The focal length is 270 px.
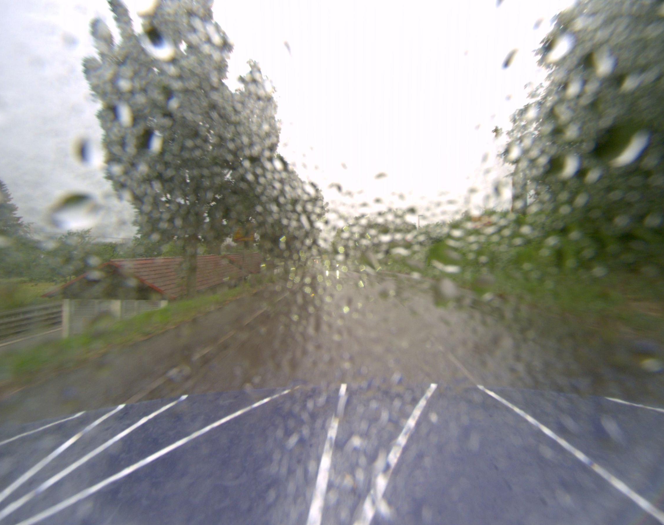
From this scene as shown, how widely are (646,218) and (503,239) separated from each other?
304 inches

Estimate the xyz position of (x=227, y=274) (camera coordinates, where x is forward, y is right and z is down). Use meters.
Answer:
(21.24, -8.11, 0.87)

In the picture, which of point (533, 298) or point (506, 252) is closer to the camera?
point (533, 298)

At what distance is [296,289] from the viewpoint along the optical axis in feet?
38.0

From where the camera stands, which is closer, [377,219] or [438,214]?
[438,214]

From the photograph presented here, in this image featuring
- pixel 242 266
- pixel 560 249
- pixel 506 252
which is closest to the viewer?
pixel 560 249

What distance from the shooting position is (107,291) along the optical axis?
529 inches

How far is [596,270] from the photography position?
688 cm

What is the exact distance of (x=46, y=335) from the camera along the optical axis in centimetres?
1590

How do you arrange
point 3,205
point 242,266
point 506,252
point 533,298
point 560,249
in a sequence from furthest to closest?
point 3,205 > point 242,266 > point 506,252 > point 560,249 > point 533,298

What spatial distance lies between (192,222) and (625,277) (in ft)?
38.5

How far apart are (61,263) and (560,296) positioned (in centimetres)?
4604

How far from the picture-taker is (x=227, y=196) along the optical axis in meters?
8.60

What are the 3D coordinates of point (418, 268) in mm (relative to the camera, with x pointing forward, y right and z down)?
(19712, 6491, 409)

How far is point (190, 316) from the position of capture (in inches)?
260

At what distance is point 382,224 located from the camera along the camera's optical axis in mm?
61450

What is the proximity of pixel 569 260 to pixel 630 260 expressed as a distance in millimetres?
1225

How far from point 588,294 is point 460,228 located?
25.8 m

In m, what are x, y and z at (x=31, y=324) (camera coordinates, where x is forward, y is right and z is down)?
(19.71, -20.80, 4.22)

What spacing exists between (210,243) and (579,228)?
1069 cm

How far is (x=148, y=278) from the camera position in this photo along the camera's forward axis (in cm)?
1379

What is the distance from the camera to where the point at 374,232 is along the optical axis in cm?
6296
